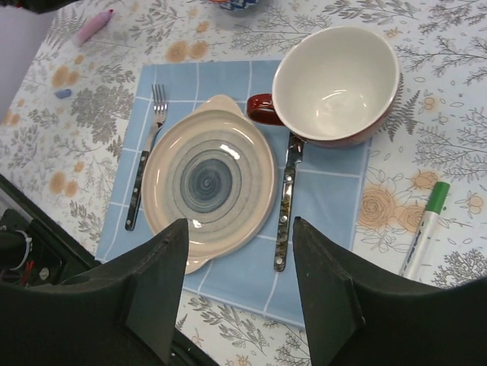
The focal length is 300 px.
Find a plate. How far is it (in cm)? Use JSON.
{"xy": [210, 174], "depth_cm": 37.8}
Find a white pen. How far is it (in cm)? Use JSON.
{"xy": [415, 255], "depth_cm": 27.9}
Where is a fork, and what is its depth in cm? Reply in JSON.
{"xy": [157, 88], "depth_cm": 45.2}
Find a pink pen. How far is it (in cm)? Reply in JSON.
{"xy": [99, 22], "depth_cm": 54.9}
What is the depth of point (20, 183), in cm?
55.8
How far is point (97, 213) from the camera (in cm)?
46.1
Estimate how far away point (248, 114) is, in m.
0.31
